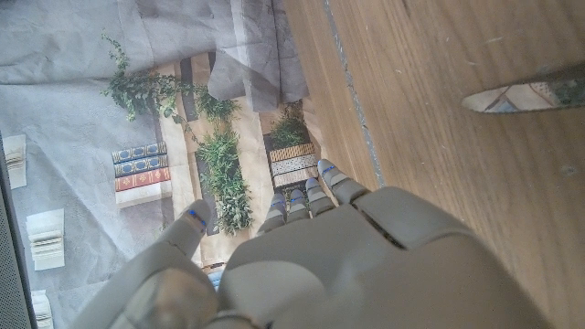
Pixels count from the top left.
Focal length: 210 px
Q: Out of the spot at (x=90, y=218) and the spot at (x=462, y=184), which one is the farther away?
a: the spot at (x=90, y=218)
b: the spot at (x=462, y=184)
A: a
Q: Compute the depth of the spot at (x=309, y=166) in camera coordinates.
a: 107 centimetres
b: 27 centimetres
c: 14 centimetres
d: 54 centimetres
A: d
Q: Estimate depth: the spot at (x=101, y=47).
a: 33 centimetres
b: 180 centimetres
c: 102 centimetres
d: 58 centimetres
A: d
